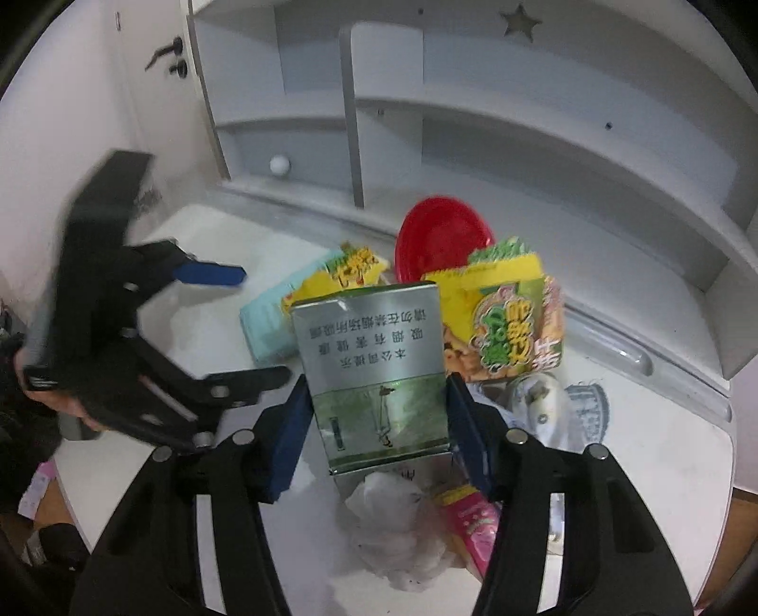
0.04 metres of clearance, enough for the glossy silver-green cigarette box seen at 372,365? No.
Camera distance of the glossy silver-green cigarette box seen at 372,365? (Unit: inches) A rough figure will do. Around 4 inches.
